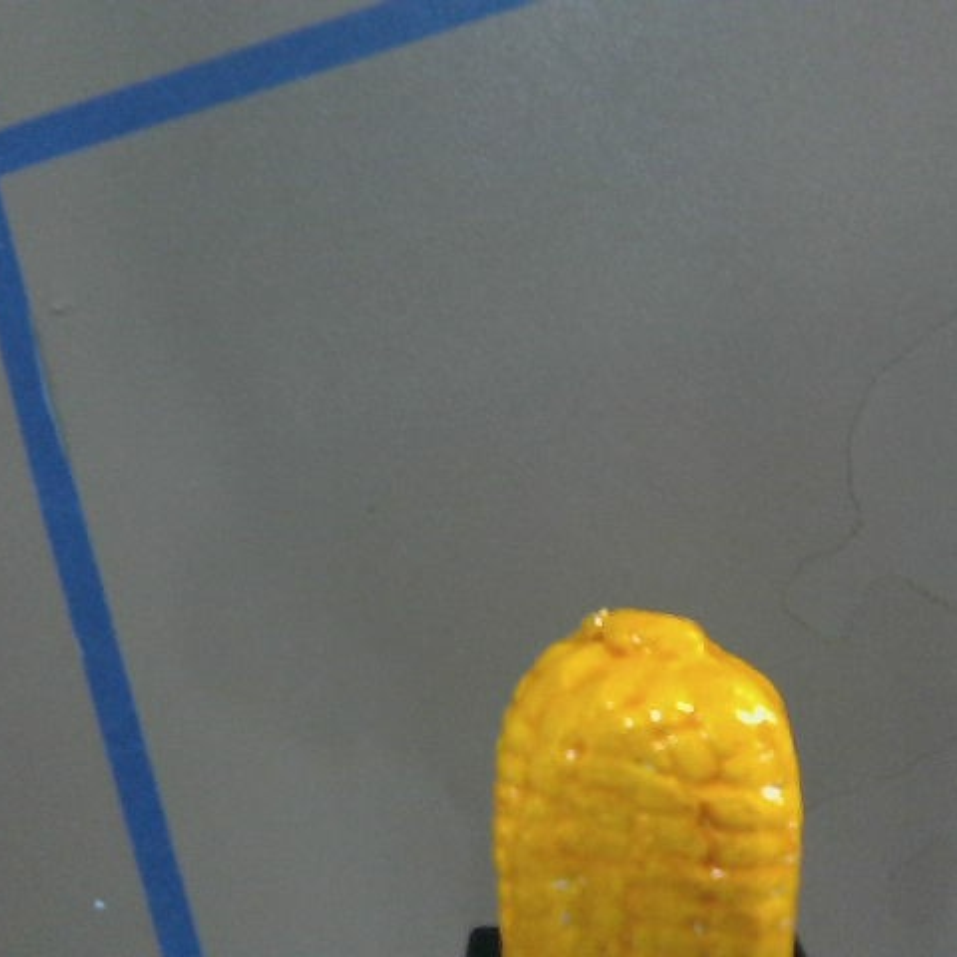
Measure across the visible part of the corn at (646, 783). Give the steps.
Physical size ≈ 4.5 cm
Opposite edges: (497, 783), (798, 783)
Apparent size = 798 − 497 = 301 px
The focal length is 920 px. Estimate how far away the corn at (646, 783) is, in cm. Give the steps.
Depth = focal length × physical size / apparent size = 920 × 4.5 / 301 = 13.8 cm
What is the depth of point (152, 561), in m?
0.213
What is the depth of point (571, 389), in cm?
20.4
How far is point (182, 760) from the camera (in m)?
0.214
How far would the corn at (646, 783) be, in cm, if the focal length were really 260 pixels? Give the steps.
Depth = focal length × physical size / apparent size = 260 × 4.5 / 301 = 3.9 cm
